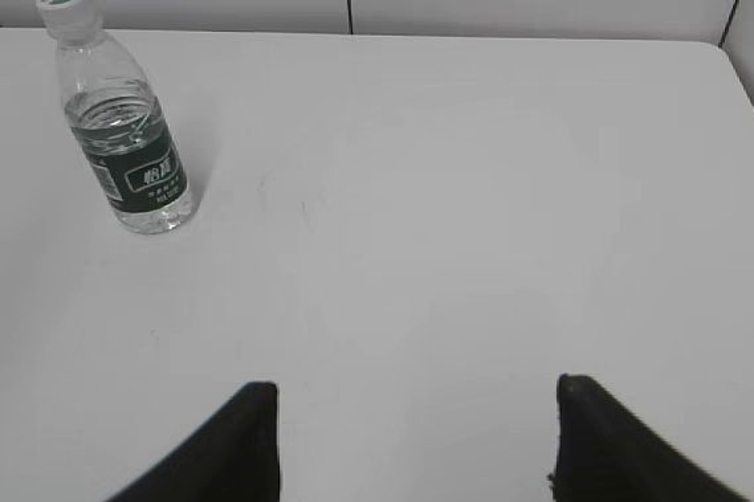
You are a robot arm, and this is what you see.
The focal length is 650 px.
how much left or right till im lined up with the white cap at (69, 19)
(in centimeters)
I'd say 19 centimeters left.
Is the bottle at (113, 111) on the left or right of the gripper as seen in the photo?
Confirmed: left.
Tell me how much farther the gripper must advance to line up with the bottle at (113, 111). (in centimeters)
32 centimeters.
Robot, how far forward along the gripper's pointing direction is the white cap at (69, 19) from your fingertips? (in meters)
I'd say 0.31 meters.
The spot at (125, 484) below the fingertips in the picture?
Yes.
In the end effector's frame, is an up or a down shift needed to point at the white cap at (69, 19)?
Shift up.
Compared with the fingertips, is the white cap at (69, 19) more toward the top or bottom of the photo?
The white cap at (69, 19) is closer to the top edge than the fingertips.
